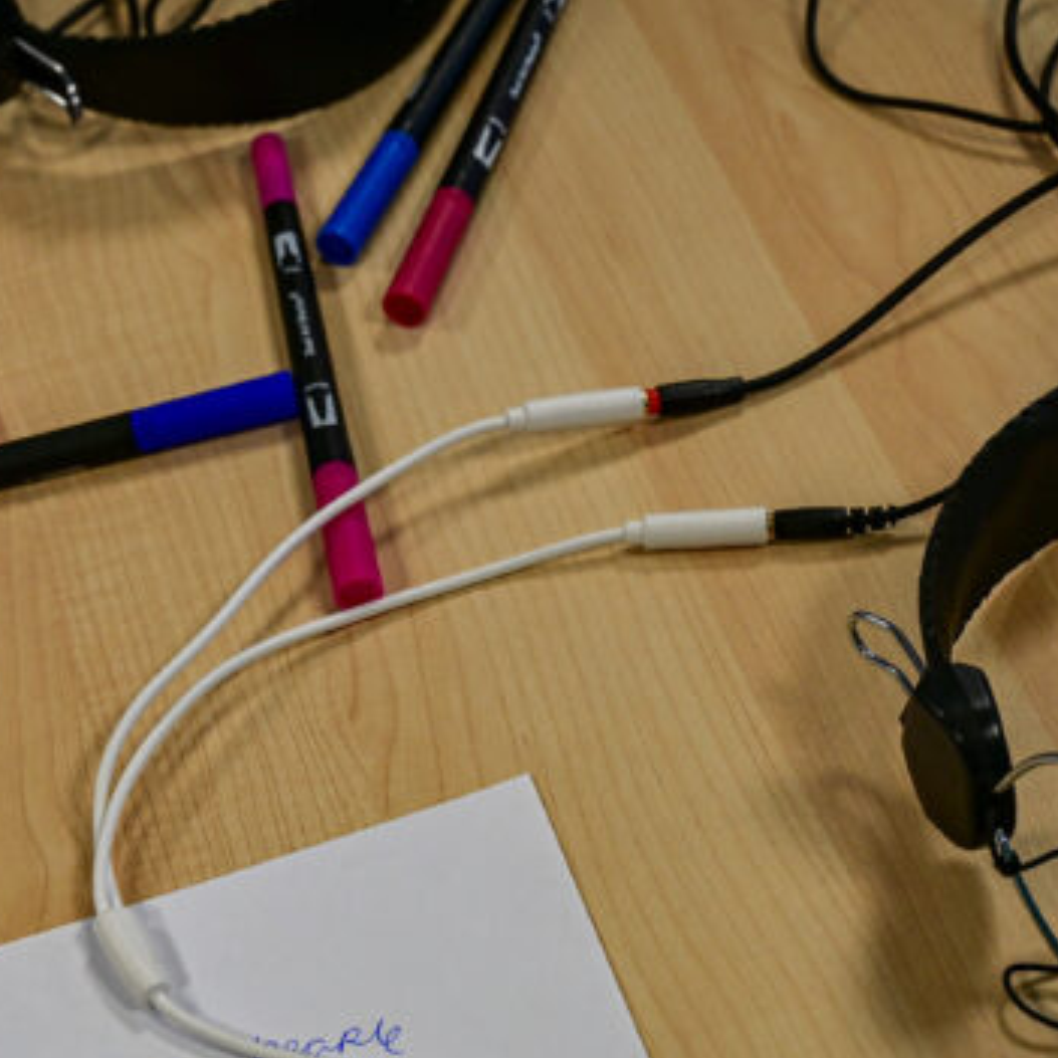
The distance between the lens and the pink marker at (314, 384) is 69.0cm.
